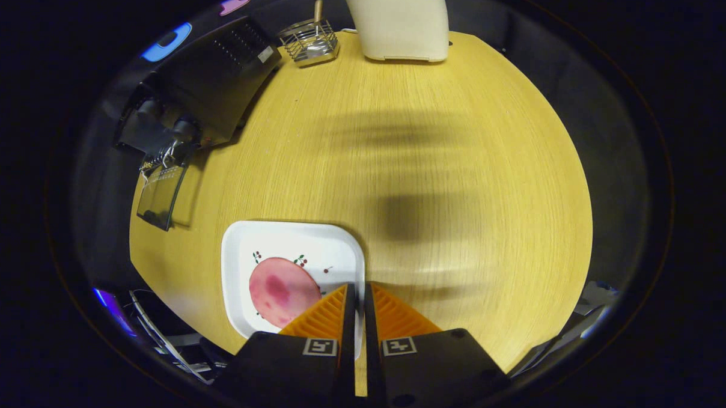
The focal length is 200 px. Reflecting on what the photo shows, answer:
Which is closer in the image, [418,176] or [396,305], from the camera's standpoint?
[396,305]

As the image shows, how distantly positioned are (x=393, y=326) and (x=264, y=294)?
0.441ft

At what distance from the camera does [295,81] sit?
0.251 metres

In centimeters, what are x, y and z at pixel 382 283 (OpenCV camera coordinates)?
(1.5, 7.1, 14.0)

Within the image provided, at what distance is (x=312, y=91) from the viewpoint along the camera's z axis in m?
0.228

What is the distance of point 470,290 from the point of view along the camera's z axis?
0.397 ft

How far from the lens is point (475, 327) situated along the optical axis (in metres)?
0.108

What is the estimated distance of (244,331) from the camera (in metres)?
0.140

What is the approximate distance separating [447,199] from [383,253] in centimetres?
7.0

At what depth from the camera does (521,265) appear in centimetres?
11.5

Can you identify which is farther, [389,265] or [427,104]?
[427,104]

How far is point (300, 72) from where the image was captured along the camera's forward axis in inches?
10.25

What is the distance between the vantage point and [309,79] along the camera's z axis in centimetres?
24.3

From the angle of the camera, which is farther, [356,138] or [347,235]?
[356,138]

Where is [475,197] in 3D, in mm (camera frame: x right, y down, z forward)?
(91, -7, 141)

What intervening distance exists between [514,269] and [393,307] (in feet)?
0.347

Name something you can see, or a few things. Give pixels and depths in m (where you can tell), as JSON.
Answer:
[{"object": "wire basket", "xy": [309, 40]}, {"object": "round wooden table", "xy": [453, 163], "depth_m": 0.154}, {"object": "black toaster oven", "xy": [213, 85]}, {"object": "white square plate", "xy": [333, 247], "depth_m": 0.156}, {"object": "cream-coloured appliance", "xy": [399, 25]}]

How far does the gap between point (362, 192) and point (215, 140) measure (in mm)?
225
